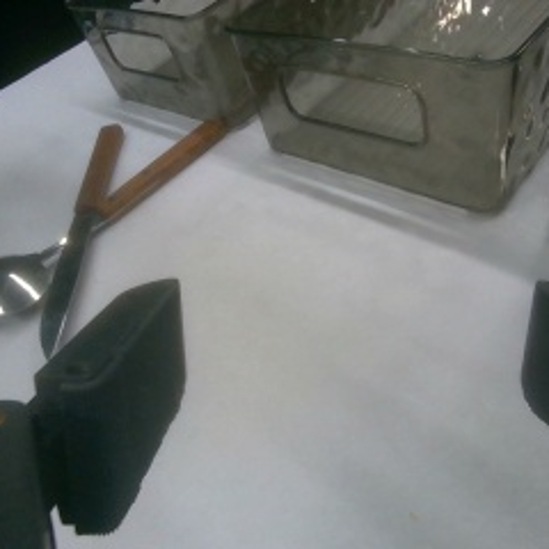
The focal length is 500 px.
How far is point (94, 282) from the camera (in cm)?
26.5
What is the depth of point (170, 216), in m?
0.288
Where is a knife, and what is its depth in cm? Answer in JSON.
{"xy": [97, 211], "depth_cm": 29.4}
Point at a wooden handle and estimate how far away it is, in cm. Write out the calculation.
Position in the image: (209, 131)
Edges: (104, 215), (223, 122)
Span in the image = √((223 − 104)² + (215 − 122)²) = 151 px
Real span ≈ 9.8 cm
Depth = focal length × real span / span in the image = 500 × 9.8 / 151 = 32.5 cm
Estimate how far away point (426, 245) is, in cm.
23.0
